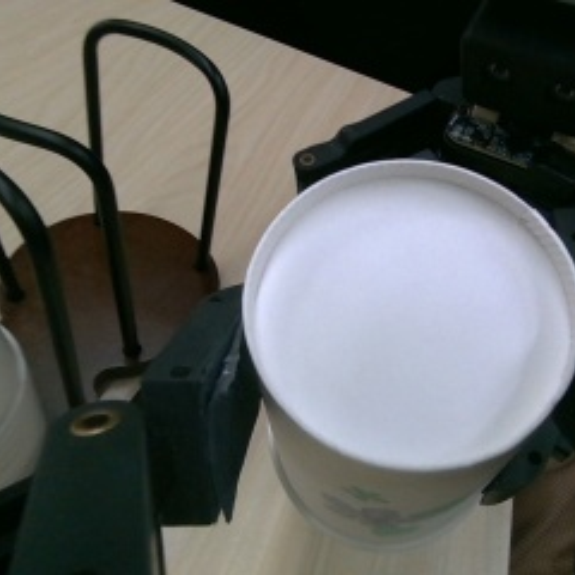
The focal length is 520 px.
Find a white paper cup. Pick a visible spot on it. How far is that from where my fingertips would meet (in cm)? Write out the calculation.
Where the fingertips would meet: pixel (399, 317), depth ≈ 11.2 cm
White paper cup: pixel (413, 303), depth ≈ 8.1 cm
Forward = object depth - fingertip depth = 8.1 - 11.2 = -3.1 cm
Right of the fingertips ≈ -0.1 cm
Down from the fingertips ≈ -0.4 cm
Distance = sqrt(forward^2 + right^2 + down^2) = sqrt((-3.1)^2 + (-0.1)^2 + (-0.4)^2) = 3.1 cm
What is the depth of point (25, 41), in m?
0.408
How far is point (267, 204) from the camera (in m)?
0.357
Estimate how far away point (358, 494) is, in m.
0.084
